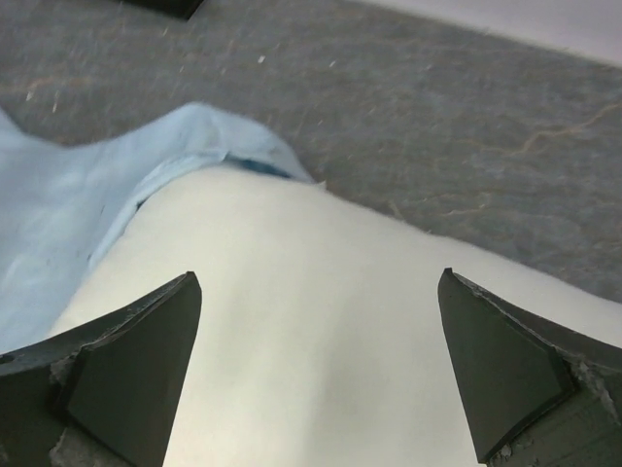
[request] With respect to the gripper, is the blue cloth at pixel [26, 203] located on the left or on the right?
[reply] From what I can see, left.
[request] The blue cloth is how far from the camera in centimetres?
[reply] About 45.6cm from the camera.
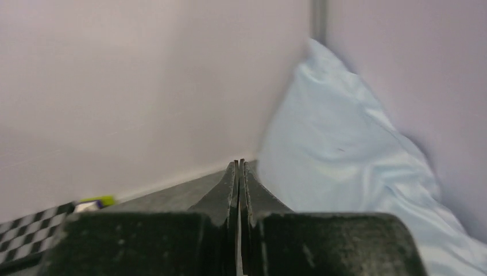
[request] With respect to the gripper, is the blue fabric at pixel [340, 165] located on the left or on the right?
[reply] From what I can see, right.
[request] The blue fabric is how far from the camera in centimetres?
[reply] About 42.2cm from the camera.
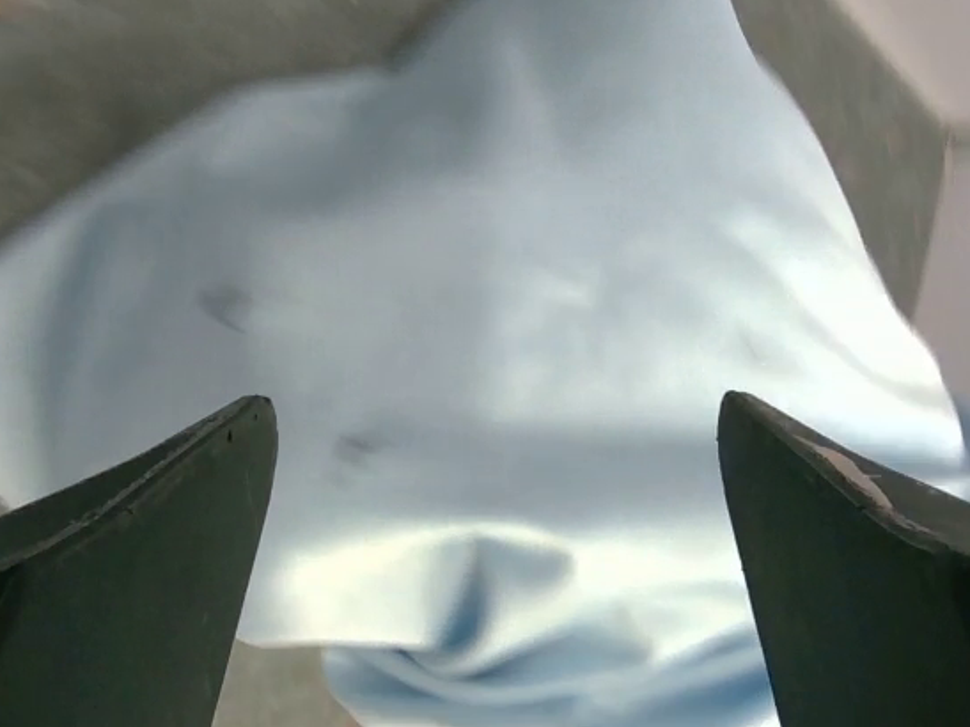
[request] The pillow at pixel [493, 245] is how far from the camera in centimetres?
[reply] About 26.2cm from the camera.
